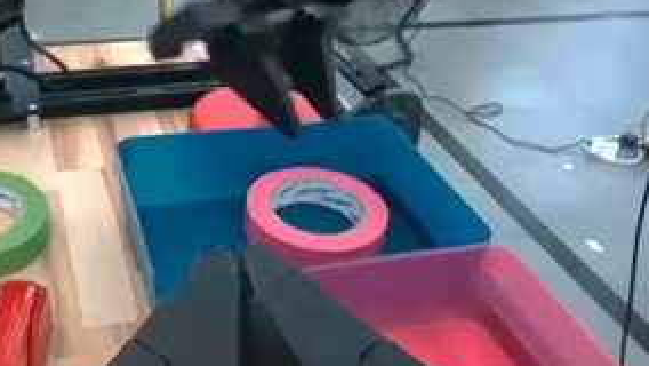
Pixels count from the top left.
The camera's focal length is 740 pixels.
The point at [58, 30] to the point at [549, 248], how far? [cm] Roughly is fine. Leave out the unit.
199
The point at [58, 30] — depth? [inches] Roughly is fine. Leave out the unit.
113
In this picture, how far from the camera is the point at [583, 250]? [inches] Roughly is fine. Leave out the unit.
84
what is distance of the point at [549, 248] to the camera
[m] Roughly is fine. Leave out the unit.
2.12
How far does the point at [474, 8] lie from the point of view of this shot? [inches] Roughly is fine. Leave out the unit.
140
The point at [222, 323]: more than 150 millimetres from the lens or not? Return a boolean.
False
